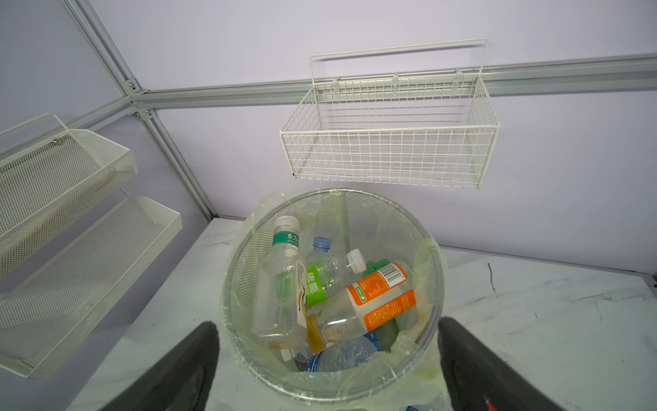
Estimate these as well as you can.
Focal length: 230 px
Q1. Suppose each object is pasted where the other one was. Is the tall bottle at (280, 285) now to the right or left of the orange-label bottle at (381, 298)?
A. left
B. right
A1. B

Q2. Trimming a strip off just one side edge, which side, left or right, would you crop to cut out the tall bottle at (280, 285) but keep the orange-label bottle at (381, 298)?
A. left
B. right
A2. A

